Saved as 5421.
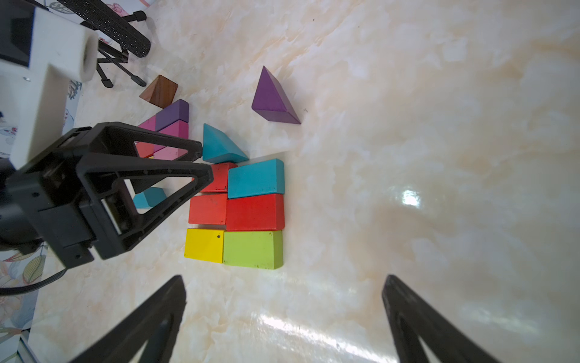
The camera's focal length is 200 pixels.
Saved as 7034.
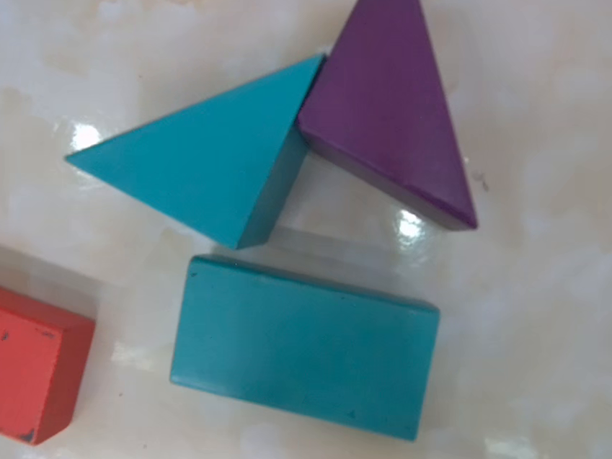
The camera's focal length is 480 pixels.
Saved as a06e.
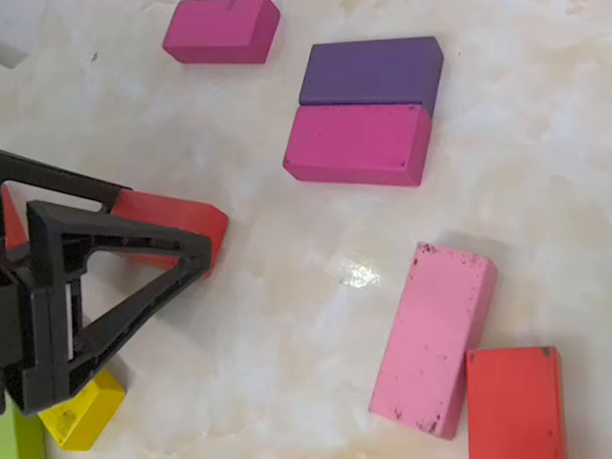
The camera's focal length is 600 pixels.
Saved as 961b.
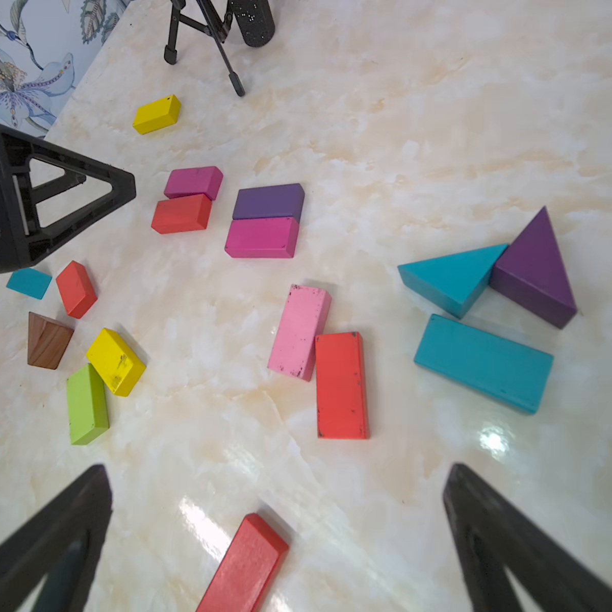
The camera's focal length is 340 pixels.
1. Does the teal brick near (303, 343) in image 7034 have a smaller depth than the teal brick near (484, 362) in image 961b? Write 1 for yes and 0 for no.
1
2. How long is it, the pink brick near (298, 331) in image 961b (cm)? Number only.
6.0
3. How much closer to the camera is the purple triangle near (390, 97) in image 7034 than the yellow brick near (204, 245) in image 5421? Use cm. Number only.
12.1
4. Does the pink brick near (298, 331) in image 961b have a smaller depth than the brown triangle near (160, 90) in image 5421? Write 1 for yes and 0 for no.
1
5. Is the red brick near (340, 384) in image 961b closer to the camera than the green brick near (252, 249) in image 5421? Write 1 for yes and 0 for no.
0
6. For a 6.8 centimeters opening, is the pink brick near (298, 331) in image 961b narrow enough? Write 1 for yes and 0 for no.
1
